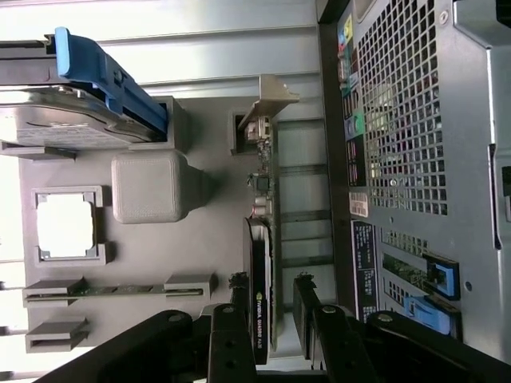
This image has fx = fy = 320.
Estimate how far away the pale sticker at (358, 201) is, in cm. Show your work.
Actual size ≈ 1.7 cm
Edge pixels: (358, 192), (358, 215)
Size in pixels = 215 − 192 = 23 px
Depth = focal length × actual size ÷ size in pixels = 320 × 1.7 ÷ 23 = 23.7 cm
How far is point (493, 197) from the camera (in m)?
0.105
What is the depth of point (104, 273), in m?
0.263
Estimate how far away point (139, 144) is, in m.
0.222
